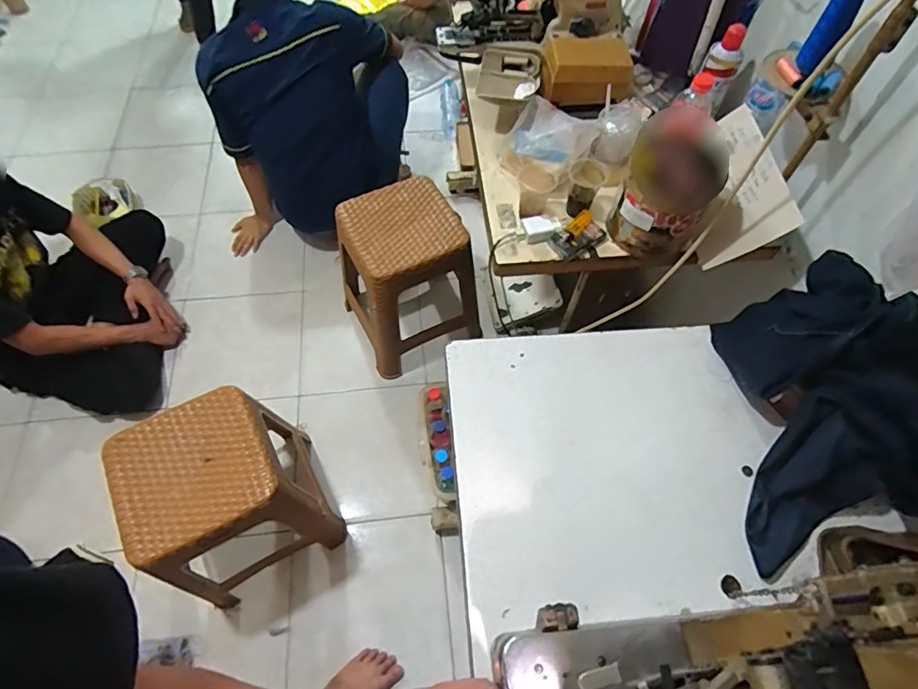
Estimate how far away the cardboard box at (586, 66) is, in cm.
101.0
